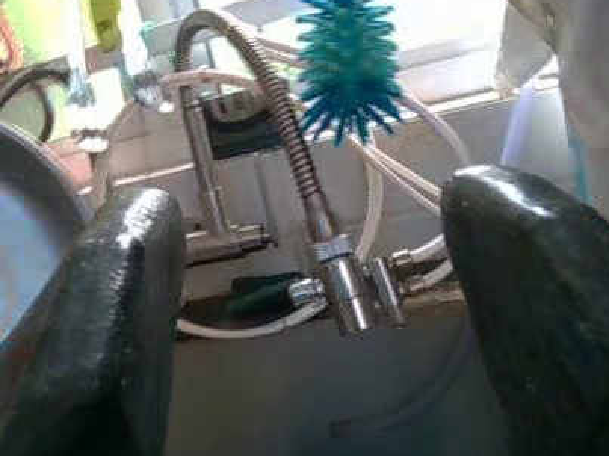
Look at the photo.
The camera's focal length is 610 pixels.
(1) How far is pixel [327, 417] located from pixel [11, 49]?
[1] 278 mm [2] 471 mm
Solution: [2]
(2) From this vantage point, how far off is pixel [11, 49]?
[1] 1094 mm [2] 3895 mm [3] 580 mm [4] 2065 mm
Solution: [3]
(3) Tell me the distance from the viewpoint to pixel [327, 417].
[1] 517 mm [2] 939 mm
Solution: [1]
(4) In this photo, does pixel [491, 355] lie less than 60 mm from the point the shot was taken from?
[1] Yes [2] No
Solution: [2]
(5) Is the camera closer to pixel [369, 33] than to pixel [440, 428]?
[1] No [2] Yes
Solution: [2]
